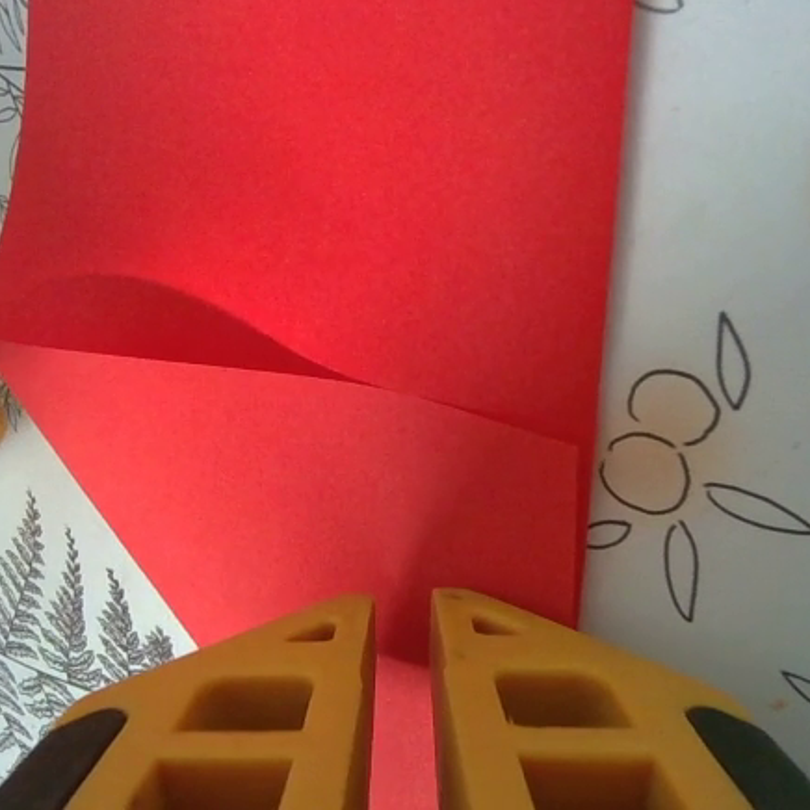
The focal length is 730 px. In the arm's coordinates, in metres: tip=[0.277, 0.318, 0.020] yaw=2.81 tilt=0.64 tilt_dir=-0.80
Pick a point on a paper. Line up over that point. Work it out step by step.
Paper: at (324, 199)
Spot straight below the gripper: (414, 620)
Error right in the picture ≈ -0.013 m
Error up in the picture ≈ 0.054 m
Picture right, in the arm's axes = (cos(yaw), sin(yaw)) = (cos(2.81), sin(2.81)) = (-0.946, 0.326)
Picture up, in the arm's axes = (-sin(yaw), cos(yaw)) = (-0.326, -0.946)
Move = error right × picture right + error up × picture up = -0.013 × (-0.946, 0.326) + 0.054 × (-0.326, -0.946) = (-0.005, -0.055) m
Goal = tip + move = (0.277, 0.318) + (-0.005, -0.055) = (0.272, 0.263) m
Distance to move = √((-0.005)² + (-0.055)²) = 0.055 m
Lined up before moving (within 0.02 m)? 0.055 ≥ 0.02, so no
